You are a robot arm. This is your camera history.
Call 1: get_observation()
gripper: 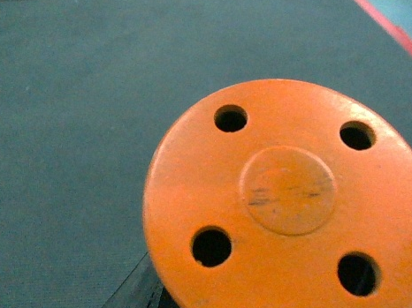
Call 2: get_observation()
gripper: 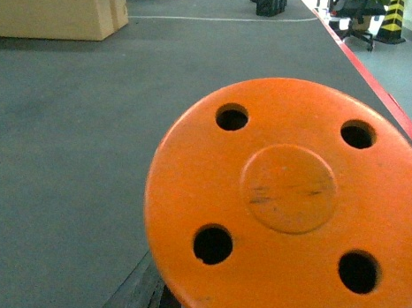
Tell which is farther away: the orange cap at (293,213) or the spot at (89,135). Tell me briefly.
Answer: The spot at (89,135).
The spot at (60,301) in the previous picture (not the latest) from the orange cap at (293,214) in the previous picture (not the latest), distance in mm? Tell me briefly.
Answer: The distance is about 274 millimetres.
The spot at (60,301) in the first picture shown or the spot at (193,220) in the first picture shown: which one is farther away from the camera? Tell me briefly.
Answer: The spot at (60,301) in the first picture shown is further away.
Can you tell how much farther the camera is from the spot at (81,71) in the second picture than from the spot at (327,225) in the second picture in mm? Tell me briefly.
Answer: The gap is 870 millimetres.
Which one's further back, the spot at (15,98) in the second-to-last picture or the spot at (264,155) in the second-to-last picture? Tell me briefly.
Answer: Farther: the spot at (15,98) in the second-to-last picture
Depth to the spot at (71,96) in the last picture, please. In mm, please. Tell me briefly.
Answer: I'd say 804 millimetres.
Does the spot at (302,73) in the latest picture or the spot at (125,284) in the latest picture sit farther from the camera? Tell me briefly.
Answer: Looks like the spot at (302,73) in the latest picture.
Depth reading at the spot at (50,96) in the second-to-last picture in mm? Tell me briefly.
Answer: 522 millimetres, roughly.
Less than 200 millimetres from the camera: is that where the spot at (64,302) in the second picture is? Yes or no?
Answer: No
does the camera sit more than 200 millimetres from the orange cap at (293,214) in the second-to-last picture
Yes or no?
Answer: No
